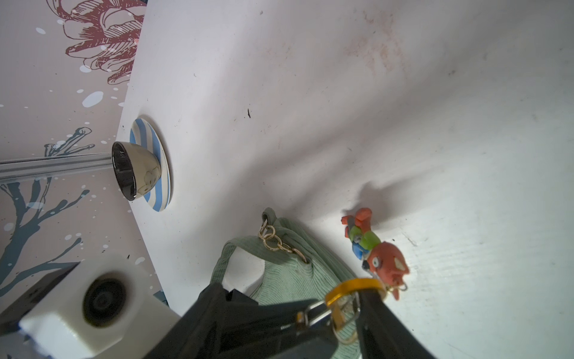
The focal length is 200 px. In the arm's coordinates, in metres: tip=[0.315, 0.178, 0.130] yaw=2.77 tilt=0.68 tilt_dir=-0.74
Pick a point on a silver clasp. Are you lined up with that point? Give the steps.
Silver clasp: at (316, 310)
Going straight down, the gripper lands at: (361, 216)
Offset right in the image ≈ 0.009 m, after correcting for the viewing angle (in raw pixels, the point is left of the landing spot)
Offset up in the image ≈ -0.014 m
Image right, in the arm's axes = (cos(yaw), sin(yaw)) = (cos(2.77), sin(2.77)) = (-0.932, 0.363)
Image up, in the arm's axes = (-sin(yaw), cos(yaw)) = (-0.363, -0.932)
Move = offset right * image right + offset up * image up = 0.009 * (-0.932, 0.363) + (-0.014) * (-0.363, -0.932) = (-0.003, 0.016) m
Target = tip + move = (0.315, 0.178) + (-0.003, 0.016) = (0.312, 0.194) m
Length of the move = sqrt((-0.003)^2 + 0.016^2) = 0.016 m
Lined up (within 0.02 m)? 0.016 < 0.02, so yes
